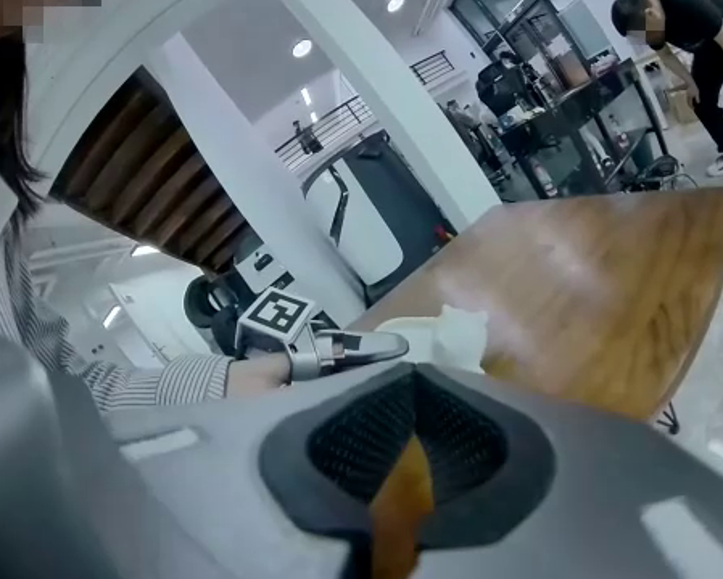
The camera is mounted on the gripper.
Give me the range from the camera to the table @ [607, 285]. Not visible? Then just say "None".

0.18 m

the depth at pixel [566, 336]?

0.19 m

